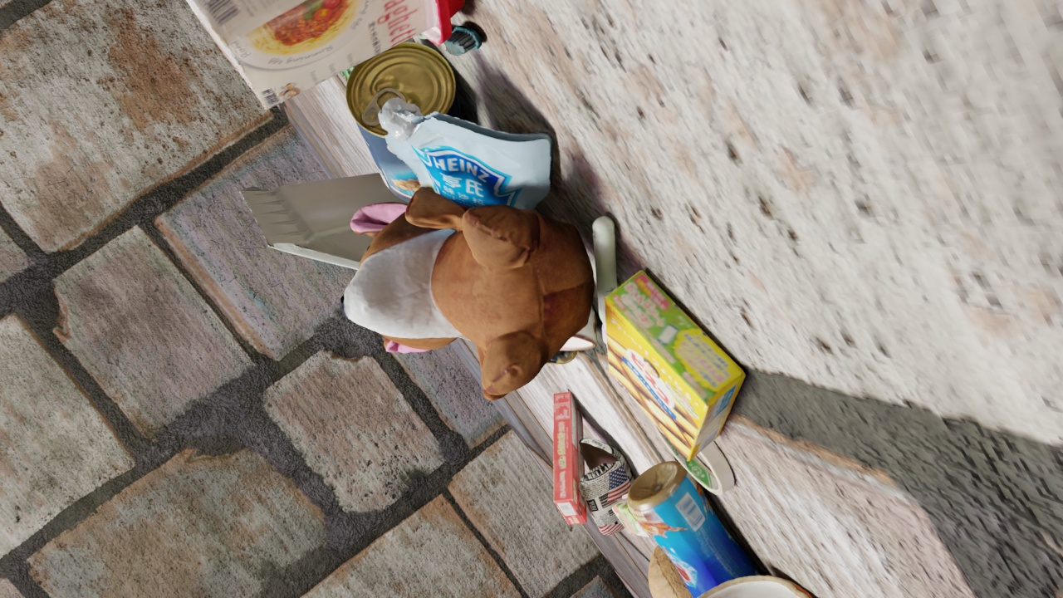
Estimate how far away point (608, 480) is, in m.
0.937
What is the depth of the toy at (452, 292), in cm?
50.4
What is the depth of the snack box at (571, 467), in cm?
97.5
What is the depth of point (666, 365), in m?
0.469
